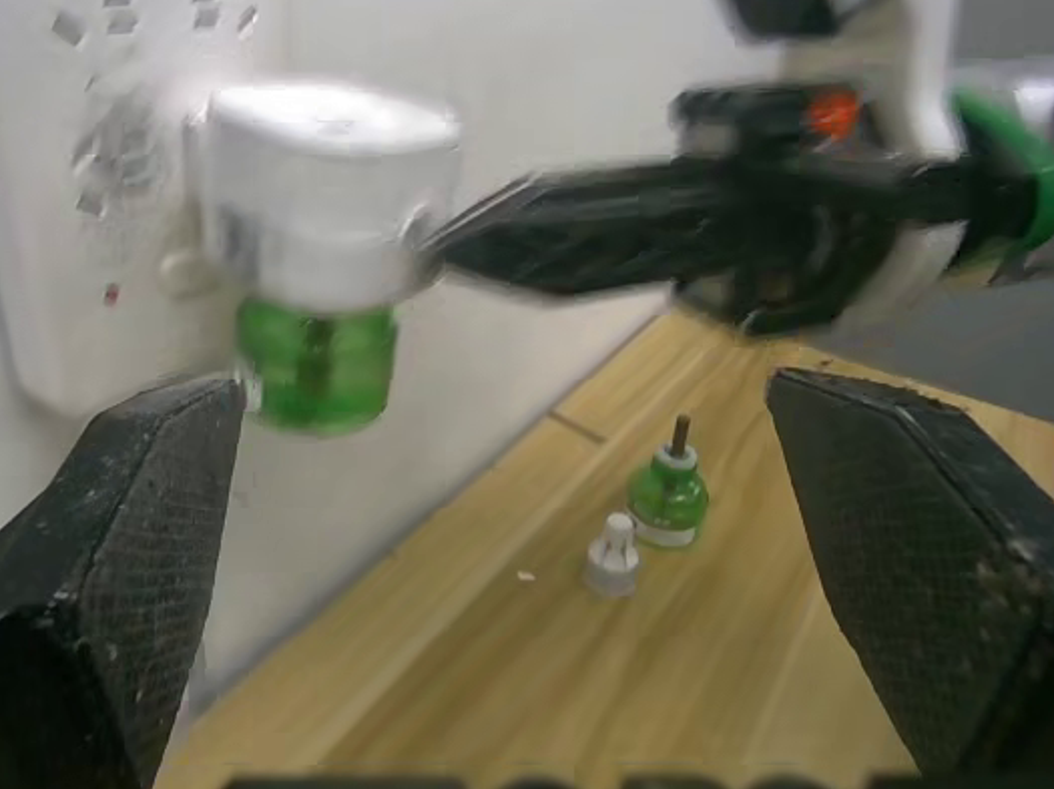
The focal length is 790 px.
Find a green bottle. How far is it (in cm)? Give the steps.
Location: (667, 488)
Opposite edges: (629, 495), (699, 477)
Apparent span = √((699 - 629)² + (495 - 477)²) = 72 px
Actual span ≈ 3.7 cm
Depth = focal length × actual span / apparent span = 790 × 3.7 / 72 = 40.6 cm
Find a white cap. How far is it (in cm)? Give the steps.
Location: (613, 557)
Opposite edges: (607, 597), (621, 512)
Apparent span = √((621 - 607)² + (597 - 512)²) = 86 px
Actual span ≈ 4.1 cm
Depth = focal length × actual span / apparent span = 790 × 4.1 / 86 = 37.7 cm
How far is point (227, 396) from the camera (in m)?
0.098
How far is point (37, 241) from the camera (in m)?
0.177
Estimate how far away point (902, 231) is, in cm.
19.9
